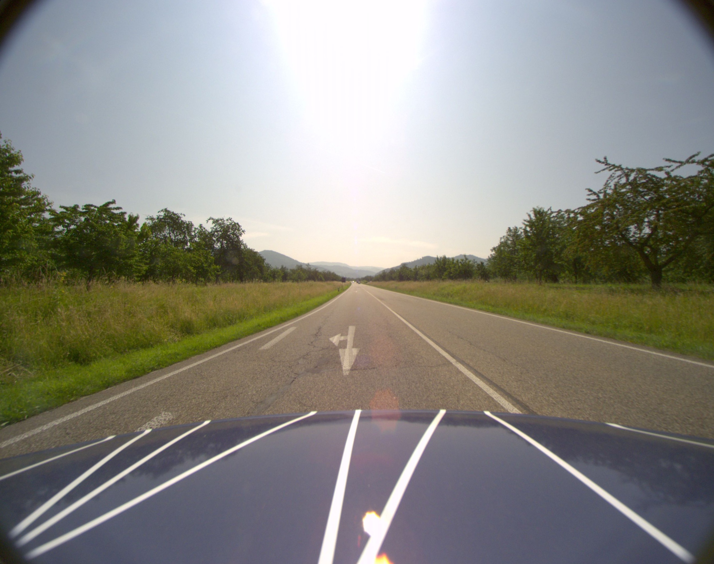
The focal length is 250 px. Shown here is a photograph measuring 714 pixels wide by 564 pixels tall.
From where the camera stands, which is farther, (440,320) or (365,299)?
(365,299)

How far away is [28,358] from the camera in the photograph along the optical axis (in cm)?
471

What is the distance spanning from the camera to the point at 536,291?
14.6m

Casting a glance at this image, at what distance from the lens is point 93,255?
47.3ft

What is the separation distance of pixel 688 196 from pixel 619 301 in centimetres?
1127

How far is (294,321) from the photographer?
441 inches

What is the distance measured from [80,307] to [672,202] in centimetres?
2951

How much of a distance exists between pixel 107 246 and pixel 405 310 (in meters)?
16.6

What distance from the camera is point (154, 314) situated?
325 inches

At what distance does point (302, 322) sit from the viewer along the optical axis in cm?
1098

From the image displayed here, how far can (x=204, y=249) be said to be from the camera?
32.3 metres

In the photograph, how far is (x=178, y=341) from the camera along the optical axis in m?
7.41

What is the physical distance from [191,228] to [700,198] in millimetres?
49300

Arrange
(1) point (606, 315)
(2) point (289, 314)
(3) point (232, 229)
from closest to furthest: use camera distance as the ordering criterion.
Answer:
(1) point (606, 315)
(2) point (289, 314)
(3) point (232, 229)

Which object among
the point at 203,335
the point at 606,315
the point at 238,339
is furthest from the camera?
the point at 606,315

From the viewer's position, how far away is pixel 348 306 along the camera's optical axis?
17.7 m

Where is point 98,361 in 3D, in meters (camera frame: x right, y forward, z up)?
(-5.61, 5.41, -1.66)

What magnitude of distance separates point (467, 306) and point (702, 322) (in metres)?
8.50

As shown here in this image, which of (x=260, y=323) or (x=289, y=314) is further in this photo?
(x=289, y=314)

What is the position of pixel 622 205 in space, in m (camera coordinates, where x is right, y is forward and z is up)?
(17.34, 16.45, 5.21)

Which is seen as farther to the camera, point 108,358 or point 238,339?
point 238,339

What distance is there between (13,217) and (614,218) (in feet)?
100

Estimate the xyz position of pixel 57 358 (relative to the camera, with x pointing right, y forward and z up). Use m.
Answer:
(-6.09, 5.07, -1.49)
